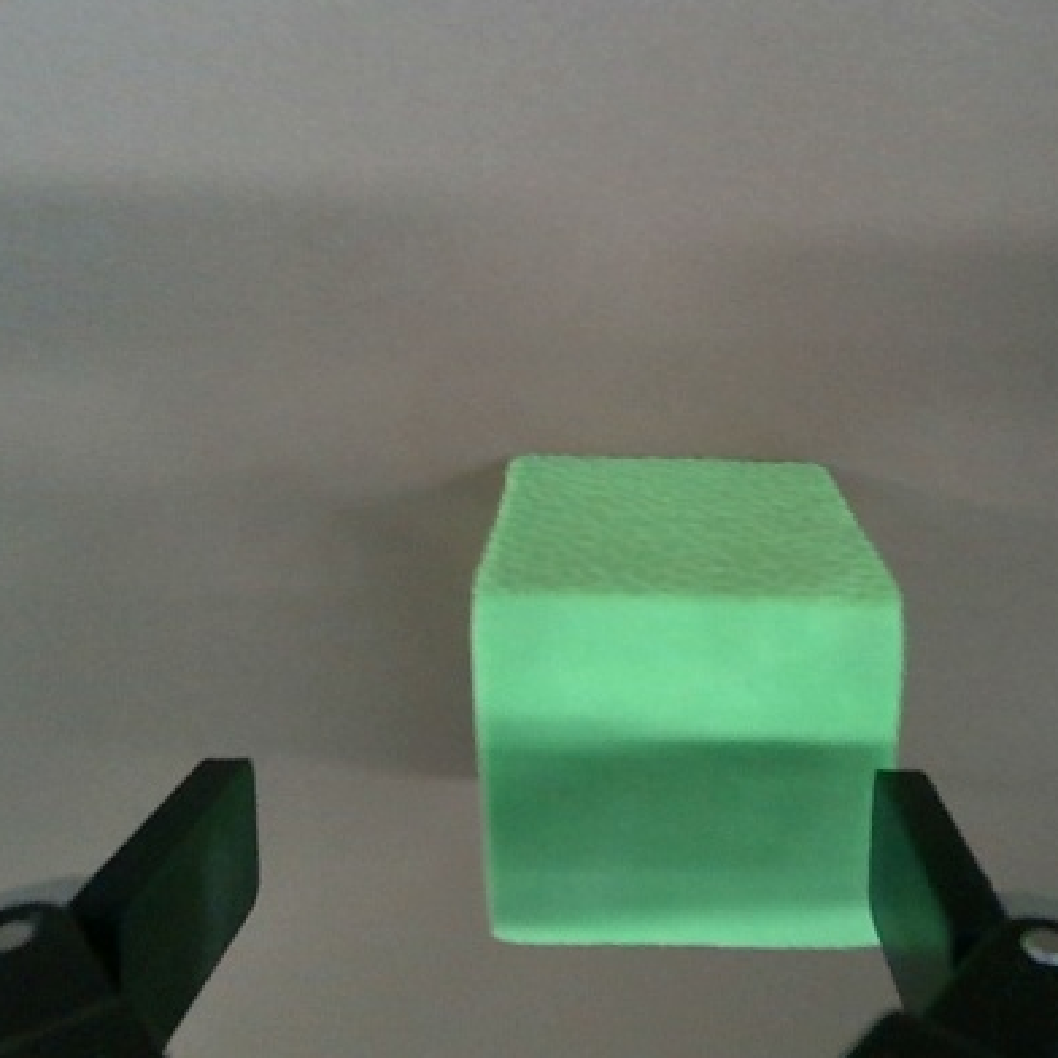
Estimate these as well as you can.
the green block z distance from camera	139 mm
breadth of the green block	57 mm
